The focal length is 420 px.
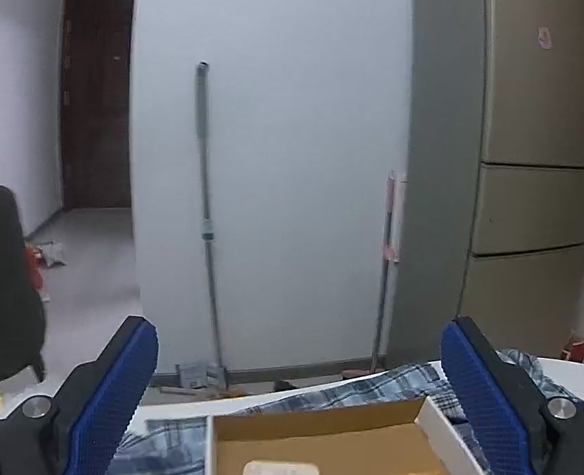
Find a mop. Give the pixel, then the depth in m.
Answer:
(209, 225), 1.357 m

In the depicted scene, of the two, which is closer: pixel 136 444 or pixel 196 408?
pixel 136 444

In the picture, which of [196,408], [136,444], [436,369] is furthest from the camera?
[436,369]

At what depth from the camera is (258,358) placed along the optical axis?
157.9 cm

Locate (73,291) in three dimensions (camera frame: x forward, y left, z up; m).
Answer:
(2.278, 1.324, -0.345)

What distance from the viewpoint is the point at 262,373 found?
1.595 metres

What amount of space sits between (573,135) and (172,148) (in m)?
1.242

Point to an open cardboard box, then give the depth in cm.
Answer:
(321,436), 42.0 cm

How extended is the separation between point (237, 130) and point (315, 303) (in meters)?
0.688

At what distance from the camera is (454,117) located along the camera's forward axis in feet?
3.612

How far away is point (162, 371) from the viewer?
152.3 centimetres

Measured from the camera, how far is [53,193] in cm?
347.1

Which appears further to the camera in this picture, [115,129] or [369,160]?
[115,129]

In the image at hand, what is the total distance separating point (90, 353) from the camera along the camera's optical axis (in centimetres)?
172.9

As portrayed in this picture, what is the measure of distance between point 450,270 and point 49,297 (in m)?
2.170

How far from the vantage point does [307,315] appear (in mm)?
1558

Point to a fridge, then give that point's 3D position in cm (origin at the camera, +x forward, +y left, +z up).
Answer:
[525,116], at (94.6, -61.6, 30.9)

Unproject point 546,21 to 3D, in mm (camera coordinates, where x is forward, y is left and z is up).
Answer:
(867, -695, 574)

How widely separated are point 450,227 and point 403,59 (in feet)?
2.035

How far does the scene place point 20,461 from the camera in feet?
0.205
